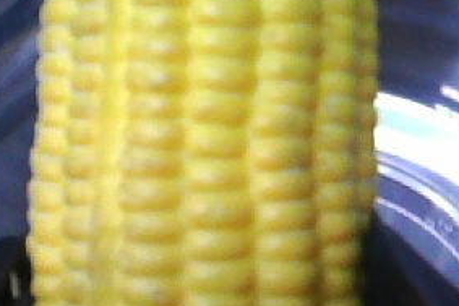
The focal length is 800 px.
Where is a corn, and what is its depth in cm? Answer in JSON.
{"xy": [205, 182], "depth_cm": 8.9}
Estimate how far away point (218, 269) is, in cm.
8.7
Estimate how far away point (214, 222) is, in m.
0.088
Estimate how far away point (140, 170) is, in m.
0.089
